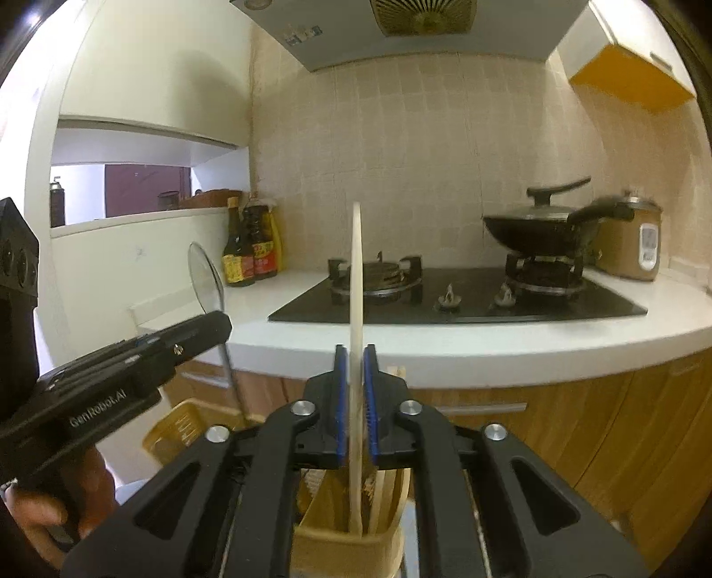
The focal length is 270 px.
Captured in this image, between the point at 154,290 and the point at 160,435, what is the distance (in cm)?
54.2

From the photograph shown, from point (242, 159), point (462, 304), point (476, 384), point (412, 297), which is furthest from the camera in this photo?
point (242, 159)

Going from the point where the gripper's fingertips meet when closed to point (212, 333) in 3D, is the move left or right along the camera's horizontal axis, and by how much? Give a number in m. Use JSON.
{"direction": "left", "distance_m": 0.079}

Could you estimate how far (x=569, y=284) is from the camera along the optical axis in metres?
0.46

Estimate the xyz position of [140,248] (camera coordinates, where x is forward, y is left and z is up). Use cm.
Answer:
(50.5, 51.4, 9.9)

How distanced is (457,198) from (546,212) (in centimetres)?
39.4

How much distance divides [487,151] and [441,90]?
0.852 feet

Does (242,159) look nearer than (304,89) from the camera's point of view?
No

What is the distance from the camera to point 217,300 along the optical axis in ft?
2.16

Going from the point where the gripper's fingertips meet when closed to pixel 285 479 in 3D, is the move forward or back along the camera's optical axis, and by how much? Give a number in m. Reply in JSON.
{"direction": "back", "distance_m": 0.077}

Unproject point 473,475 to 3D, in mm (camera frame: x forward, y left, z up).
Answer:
(62, -35, -55)

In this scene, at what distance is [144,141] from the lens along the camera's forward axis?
543 millimetres

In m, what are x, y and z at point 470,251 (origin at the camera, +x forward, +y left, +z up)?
(0.830, -0.376, 0.123)

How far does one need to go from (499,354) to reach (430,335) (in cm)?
10.3

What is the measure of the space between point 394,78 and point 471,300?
789 millimetres

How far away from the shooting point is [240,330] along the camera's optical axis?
17.60 inches

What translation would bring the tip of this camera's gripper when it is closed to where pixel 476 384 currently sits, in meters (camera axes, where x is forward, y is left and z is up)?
(0.182, -0.155, -0.084)

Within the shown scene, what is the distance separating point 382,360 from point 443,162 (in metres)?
0.71

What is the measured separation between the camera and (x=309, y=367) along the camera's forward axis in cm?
36.7

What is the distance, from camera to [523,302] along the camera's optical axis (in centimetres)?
42.9

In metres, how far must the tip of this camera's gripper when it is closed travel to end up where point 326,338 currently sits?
0.27

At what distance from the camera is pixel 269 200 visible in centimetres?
94.2

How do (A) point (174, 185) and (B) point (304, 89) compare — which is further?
(A) point (174, 185)

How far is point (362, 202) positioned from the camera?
2.883 feet

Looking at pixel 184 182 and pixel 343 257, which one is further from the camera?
pixel 184 182

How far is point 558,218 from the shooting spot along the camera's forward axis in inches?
15.39

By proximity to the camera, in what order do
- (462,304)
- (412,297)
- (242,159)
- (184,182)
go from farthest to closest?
(184,182)
(242,159)
(412,297)
(462,304)
